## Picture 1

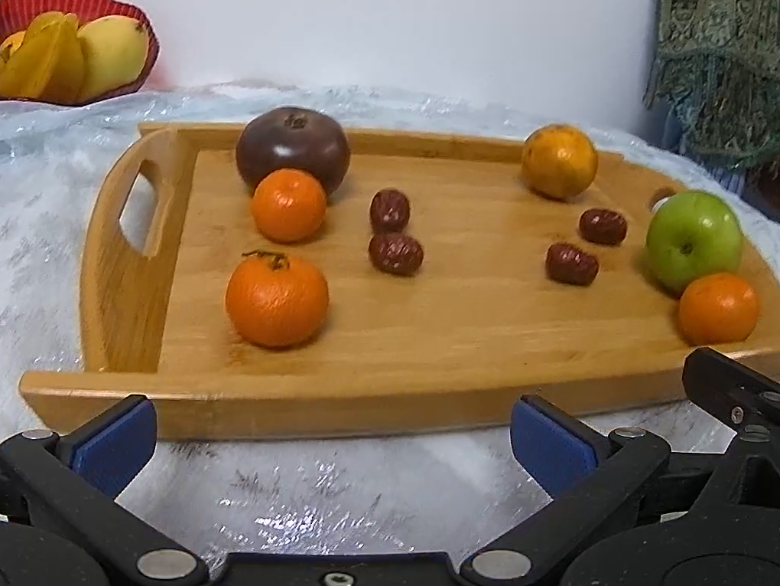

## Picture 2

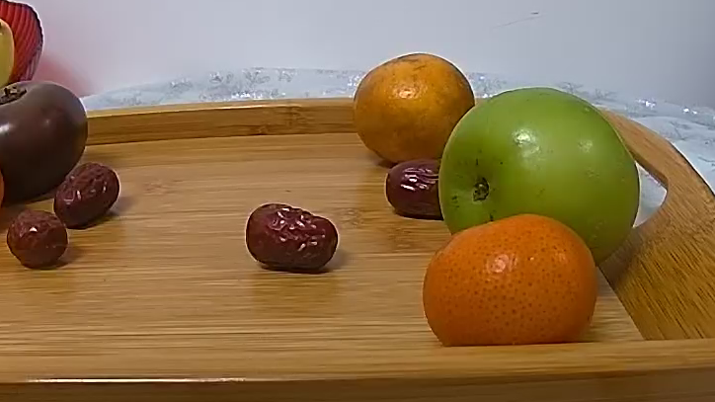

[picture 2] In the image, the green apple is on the right.
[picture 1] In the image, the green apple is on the right.
